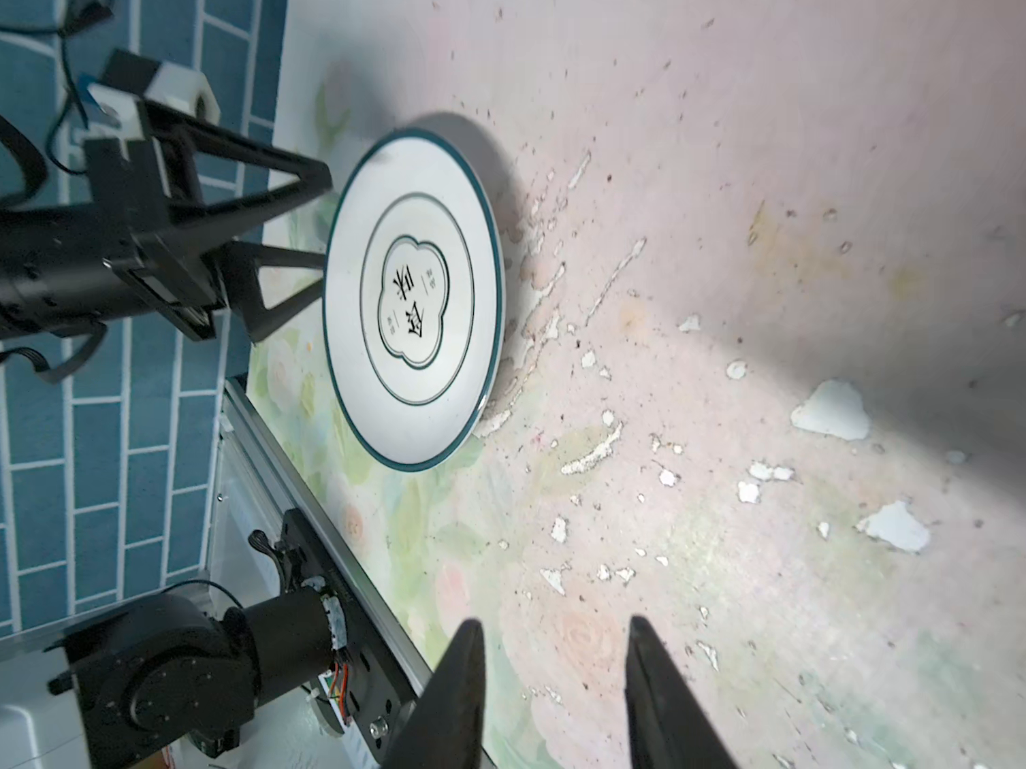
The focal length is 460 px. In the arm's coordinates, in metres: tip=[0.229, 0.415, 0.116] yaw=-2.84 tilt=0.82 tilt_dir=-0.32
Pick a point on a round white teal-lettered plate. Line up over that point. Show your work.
Round white teal-lettered plate: pixel (411, 280)
Spot straight below the gripper: (720, 515)
Gap right in the picture ≈ -0.181 m
Gap up in the picture ≈ 0.097 m
Picture right, in the arm's axes = (cos(yaw), sin(yaw)) = (cos(-2.84), sin(-2.84)) = (-0.955, -0.297)
Picture up, in the arm's axes = (-sin(yaw), cos(yaw)) = (0.297, -0.955)
Move = gap right × picture right + gap up × picture up = -0.181 × (-0.955, -0.297) + 0.097 × (0.297, -0.955) = (0.202, -0.039) m
New position = tip + move = (0.229, 0.415) + (0.202, -0.039) = (0.431, 0.376) m
Length of the move = √(0.202² + (-0.039)²) = 0.206 m
Lined up before moving (within 0.02 m)? 0.206 ≥ 0.02, so no
